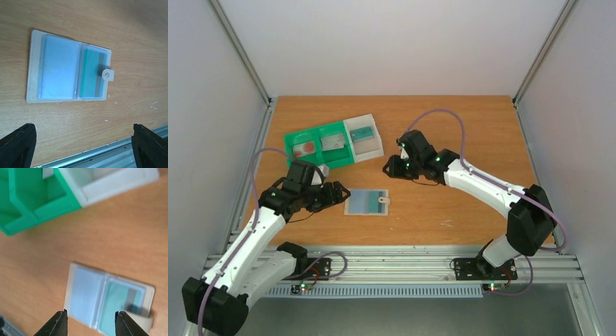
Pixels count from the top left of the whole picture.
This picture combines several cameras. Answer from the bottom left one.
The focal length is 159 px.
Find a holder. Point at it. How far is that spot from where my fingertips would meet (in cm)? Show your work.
Where the fingertips would meet: at (91, 319), depth ≈ 9.5 cm
Holder: at (83, 300), depth ≈ 28.3 cm
Forward = object depth − fingertip depth = 28.3 − 9.5 = 18.8 cm
Right of the fingertips ≈ -1.3 cm
Down from the fingertips ≈ 3.3 cm
Total distance = √(forward² + right² + down²) = √(18.8² + (-1.3)² + 3.3²) = 19.1 cm
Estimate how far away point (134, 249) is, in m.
0.24
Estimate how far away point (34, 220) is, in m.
0.32
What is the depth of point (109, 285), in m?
0.25
